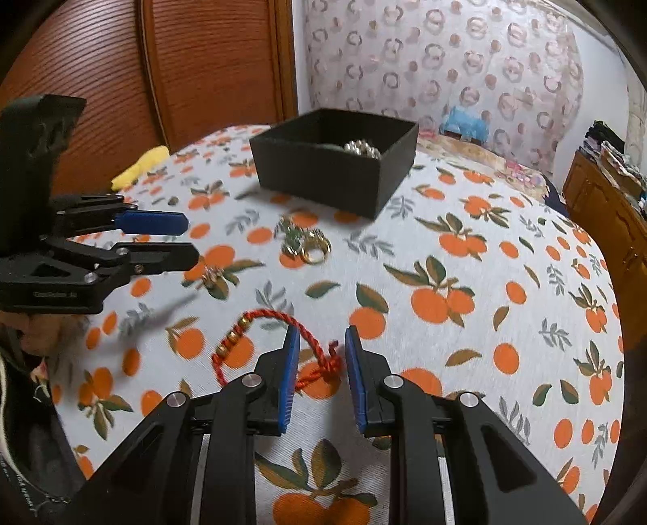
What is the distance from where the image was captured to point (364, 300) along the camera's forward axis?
15.1cm

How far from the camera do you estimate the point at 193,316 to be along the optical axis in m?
0.148

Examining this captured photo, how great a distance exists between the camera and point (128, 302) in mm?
156

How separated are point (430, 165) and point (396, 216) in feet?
0.414

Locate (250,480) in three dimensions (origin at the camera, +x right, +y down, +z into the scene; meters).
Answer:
(-0.016, 0.047, 0.039)

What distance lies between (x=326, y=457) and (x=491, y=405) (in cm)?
9.4

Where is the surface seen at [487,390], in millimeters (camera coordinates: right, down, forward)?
(93, 66, 106)

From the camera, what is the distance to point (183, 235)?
204mm

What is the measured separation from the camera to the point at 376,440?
98 mm

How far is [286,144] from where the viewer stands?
0.607 feet

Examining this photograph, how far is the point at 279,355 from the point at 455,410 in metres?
0.067

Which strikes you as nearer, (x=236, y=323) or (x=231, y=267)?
(x=236, y=323)

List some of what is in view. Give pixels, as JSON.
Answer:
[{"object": "red cord bracelet", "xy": [259, 339]}]

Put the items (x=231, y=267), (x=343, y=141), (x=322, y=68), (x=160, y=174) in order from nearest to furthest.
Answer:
1. (x=231, y=267)
2. (x=343, y=141)
3. (x=160, y=174)
4. (x=322, y=68)

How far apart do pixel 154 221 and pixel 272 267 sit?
0.309ft

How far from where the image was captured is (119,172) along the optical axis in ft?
2.032

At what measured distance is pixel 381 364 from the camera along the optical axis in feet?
0.302
